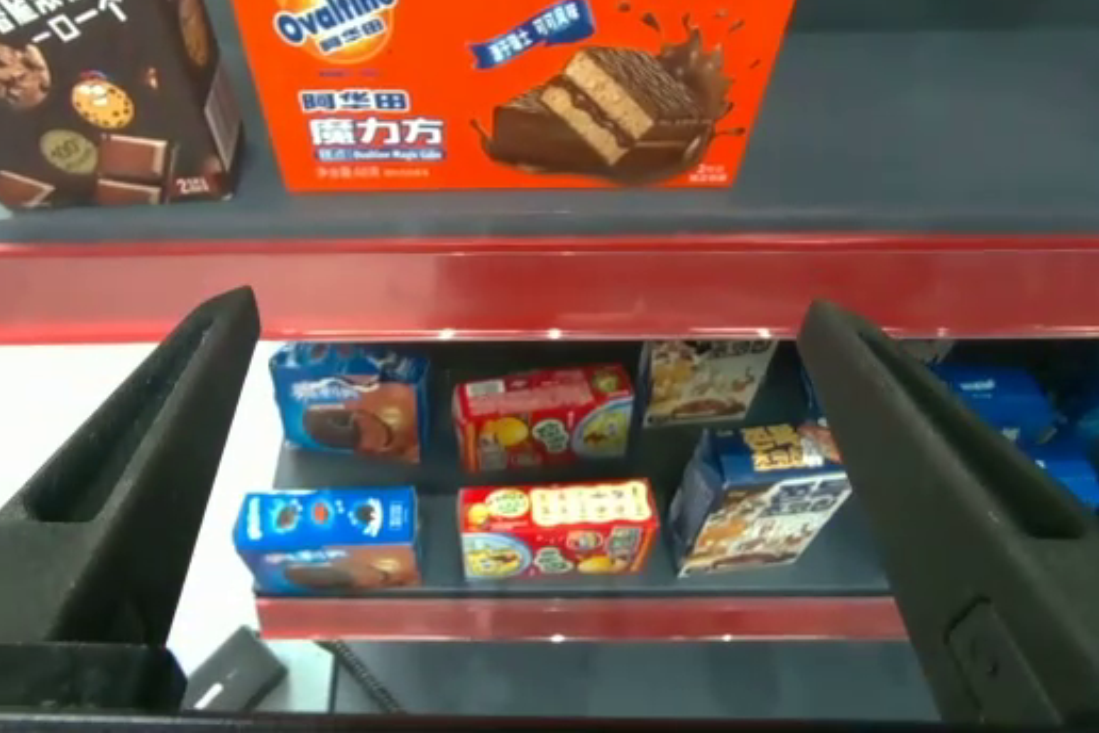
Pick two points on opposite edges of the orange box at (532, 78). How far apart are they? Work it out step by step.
True size ≈ 17.0 cm
Opposite edges: (256, 78), (767, 78)
Size in pixels = 767 − 256 = 511 px
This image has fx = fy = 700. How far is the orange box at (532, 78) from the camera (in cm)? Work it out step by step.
Depth = focal length × true size ÷ size in pixels = 700 × 17.0 ÷ 511 = 23.3 cm
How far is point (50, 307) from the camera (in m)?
0.266
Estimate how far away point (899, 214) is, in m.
0.252
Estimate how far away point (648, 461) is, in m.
0.627
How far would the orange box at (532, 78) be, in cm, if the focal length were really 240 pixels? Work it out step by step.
Depth = focal length × true size ÷ size in pixels = 240 × 17.0 ÷ 511 = 8.0 cm
